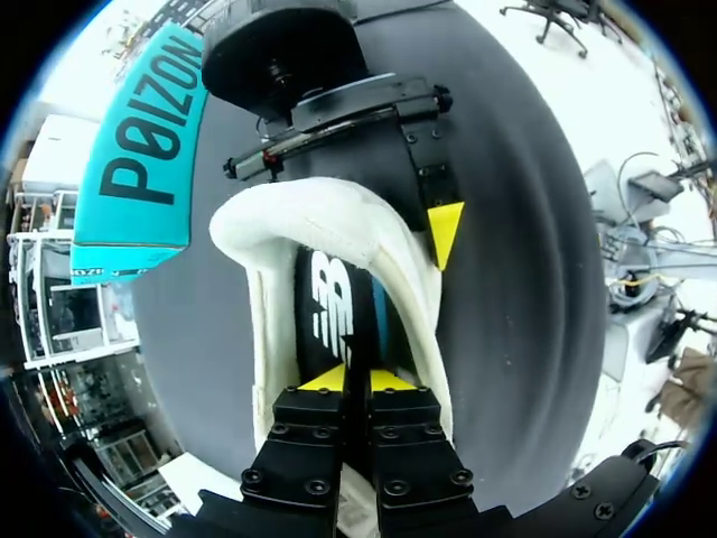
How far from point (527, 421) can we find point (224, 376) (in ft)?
1.006

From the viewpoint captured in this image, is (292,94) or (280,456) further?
(292,94)

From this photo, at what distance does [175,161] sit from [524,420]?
45.2 cm

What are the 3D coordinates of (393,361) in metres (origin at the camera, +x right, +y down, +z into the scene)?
(0.016, 0.041, 0.107)

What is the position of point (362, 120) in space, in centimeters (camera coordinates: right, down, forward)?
(0.2, -8.9, 11.6)

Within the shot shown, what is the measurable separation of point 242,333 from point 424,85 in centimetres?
24.4

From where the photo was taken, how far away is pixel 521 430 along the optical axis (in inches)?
5.10

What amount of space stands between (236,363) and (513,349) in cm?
25.3

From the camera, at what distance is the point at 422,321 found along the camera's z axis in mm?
80

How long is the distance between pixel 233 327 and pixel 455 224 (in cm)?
21.7

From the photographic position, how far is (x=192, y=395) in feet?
0.840

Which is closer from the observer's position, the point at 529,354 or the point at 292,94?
the point at 292,94

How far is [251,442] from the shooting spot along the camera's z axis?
0.220 metres

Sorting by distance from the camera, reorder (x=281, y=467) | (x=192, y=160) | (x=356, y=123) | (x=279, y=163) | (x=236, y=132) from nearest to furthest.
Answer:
(x=281, y=467) < (x=356, y=123) < (x=279, y=163) < (x=236, y=132) < (x=192, y=160)

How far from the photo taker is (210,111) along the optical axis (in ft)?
0.746

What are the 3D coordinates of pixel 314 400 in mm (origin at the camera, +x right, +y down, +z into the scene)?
(-17, 46, 77)

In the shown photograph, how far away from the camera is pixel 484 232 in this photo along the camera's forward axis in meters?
0.140

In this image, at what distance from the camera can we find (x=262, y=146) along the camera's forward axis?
12.7cm

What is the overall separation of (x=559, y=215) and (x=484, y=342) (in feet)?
0.355

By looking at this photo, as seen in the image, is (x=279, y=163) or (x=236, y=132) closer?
(x=279, y=163)

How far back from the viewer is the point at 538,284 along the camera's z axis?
0.128 m

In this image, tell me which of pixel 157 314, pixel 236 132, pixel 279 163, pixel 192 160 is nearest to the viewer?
pixel 279 163

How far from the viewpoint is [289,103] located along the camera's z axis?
0.103 meters
